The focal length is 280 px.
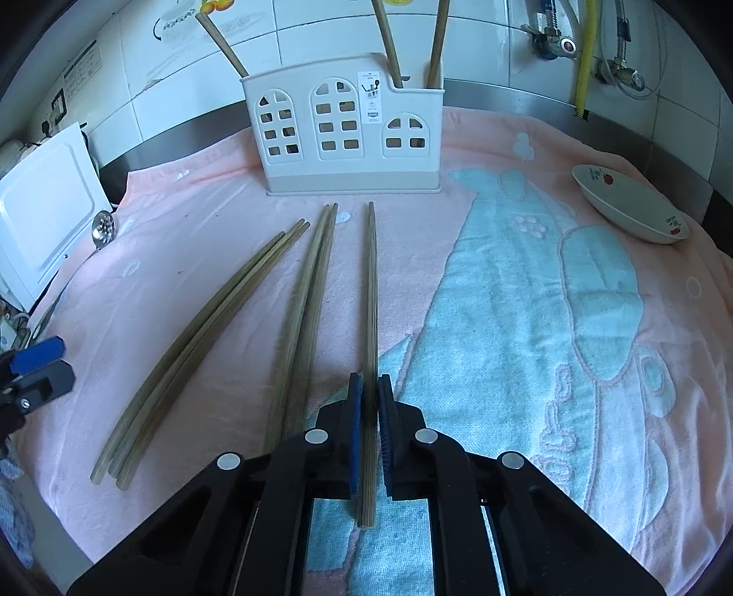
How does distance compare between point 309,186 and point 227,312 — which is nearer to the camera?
point 227,312

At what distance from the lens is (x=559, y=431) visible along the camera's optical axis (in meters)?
0.102

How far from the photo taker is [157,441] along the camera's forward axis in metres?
0.110

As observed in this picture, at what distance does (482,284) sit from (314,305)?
105 mm

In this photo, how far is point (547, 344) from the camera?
5.29 inches

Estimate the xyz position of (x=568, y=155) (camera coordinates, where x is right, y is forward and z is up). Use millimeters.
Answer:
(292, 281, 225)

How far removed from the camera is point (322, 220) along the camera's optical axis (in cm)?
22.7

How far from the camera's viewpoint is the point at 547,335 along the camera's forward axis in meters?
0.138

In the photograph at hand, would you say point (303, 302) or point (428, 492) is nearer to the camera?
point (428, 492)

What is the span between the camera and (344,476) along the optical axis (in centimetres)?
6.4

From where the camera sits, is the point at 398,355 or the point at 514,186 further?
the point at 514,186

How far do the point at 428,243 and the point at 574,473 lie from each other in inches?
6.97

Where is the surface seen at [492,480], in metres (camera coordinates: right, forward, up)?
(0.035, 0.062, -0.046)

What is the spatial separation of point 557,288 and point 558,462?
0.387ft

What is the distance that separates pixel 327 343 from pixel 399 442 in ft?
0.266

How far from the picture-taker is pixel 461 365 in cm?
13.3

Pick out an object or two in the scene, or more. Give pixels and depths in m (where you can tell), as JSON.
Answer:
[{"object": "pink towel", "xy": [206, 257], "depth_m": 0.217}, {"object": "yellow hose", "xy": [587, 51]}, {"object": "white utensil holder", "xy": [344, 138], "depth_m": 0.226}, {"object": "white board", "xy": [41, 216]}, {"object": "small white dish", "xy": [632, 206]}]

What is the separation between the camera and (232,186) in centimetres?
32.7
